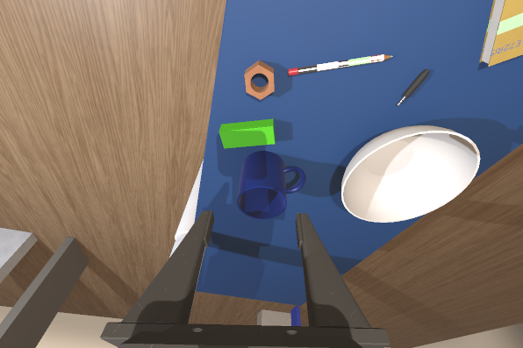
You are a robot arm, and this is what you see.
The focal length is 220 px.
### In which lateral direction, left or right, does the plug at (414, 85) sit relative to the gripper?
Right

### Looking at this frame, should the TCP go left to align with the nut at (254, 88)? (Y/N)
Y

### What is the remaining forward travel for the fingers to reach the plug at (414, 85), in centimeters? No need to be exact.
Approx. 23 centimeters

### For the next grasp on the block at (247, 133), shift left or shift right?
Left

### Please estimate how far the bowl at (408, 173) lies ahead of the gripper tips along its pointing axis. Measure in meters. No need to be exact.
Approx. 0.23 meters

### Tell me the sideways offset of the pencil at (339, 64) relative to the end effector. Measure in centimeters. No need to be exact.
Right by 10 centimeters

